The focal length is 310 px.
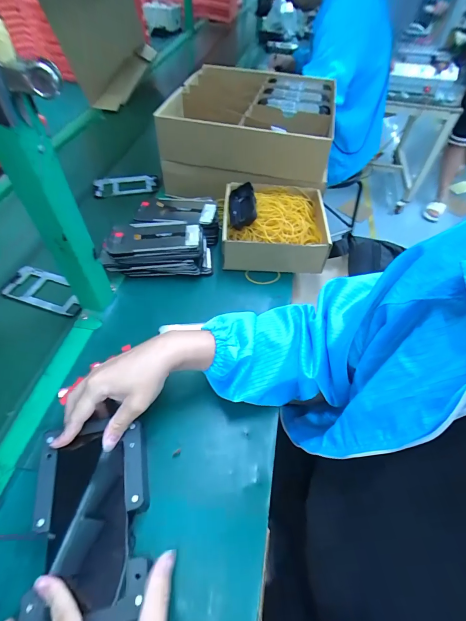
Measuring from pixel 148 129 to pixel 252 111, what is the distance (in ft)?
1.903

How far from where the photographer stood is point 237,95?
742 millimetres

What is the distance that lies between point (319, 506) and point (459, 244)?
0.315m

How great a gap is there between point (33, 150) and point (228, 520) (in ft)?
1.494

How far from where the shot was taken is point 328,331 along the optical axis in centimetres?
38.5

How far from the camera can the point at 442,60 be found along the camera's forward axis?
168.2 cm

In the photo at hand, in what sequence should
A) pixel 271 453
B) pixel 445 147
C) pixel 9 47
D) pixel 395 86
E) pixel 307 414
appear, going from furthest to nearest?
pixel 445 147 → pixel 395 86 → pixel 307 414 → pixel 271 453 → pixel 9 47

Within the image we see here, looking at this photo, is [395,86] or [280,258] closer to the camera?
[280,258]

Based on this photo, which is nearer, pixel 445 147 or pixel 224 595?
pixel 224 595

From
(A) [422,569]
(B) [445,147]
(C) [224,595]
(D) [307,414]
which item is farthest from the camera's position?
(B) [445,147]

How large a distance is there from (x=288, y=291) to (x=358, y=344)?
25.2 cm

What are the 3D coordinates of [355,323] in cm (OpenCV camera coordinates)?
(13.8, 1.4, 35.2)

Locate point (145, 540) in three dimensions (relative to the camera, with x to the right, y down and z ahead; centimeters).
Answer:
(-9.5, 25.0, 33.9)

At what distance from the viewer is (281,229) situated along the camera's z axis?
0.564m

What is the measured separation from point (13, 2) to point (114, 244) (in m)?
2.008

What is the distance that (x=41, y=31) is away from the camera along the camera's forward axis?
3.376ft

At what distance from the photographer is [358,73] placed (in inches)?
41.42

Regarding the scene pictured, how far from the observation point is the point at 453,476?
194 millimetres

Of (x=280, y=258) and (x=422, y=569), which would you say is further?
(x=280, y=258)

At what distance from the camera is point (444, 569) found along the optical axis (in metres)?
0.188

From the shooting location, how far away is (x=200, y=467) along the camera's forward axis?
0.387 metres

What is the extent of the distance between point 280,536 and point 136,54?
5.364 feet

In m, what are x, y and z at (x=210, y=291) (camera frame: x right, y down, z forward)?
(-0.042, -0.035, 0.579)
